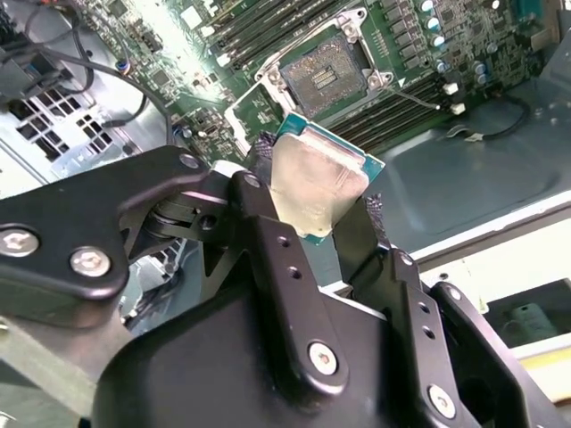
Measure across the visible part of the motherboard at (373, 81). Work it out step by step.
Real size ≈ 33.3 cm
Edge pixels: (137, 81), (524, 81)
Size in the image = 524 - 137 = 387 px
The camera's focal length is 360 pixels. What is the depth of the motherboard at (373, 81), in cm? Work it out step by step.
Distance from the camera = focal length × real size / size in the image = 360 × 33.3 / 387 = 31.0 cm
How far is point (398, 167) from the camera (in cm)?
31.6
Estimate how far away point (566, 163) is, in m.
0.215
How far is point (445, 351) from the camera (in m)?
0.082
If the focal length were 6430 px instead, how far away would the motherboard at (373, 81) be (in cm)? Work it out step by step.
Distance from the camera = focal length × real size / size in the image = 6430 × 33.3 / 387 = 553.3 cm
